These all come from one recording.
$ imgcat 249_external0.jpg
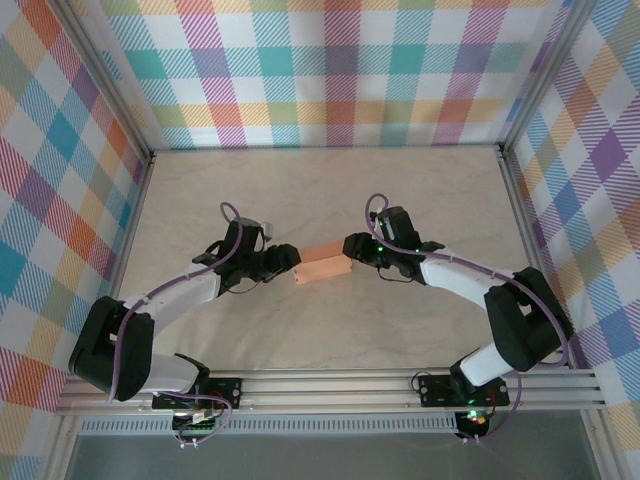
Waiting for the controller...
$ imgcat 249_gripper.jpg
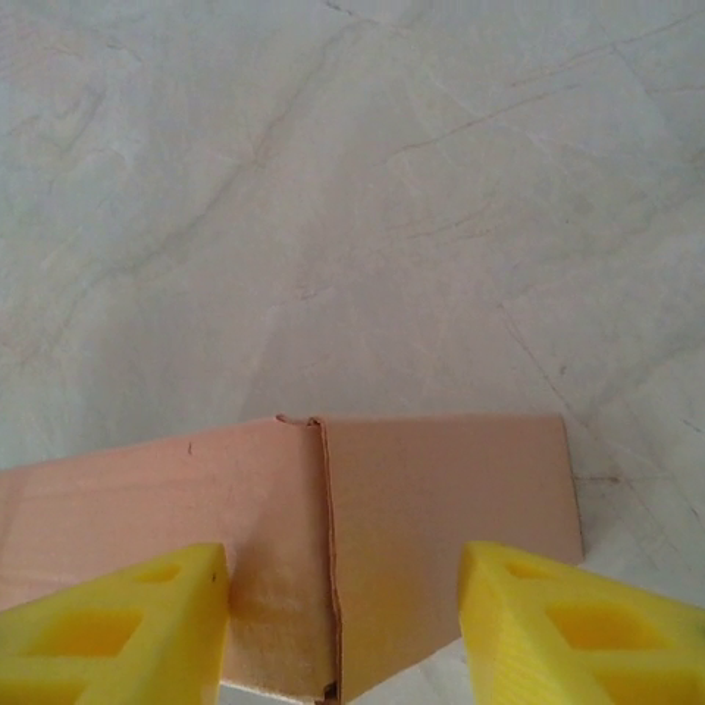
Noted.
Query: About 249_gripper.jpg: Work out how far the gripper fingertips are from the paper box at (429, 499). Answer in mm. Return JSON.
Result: {"result_mm": 21}
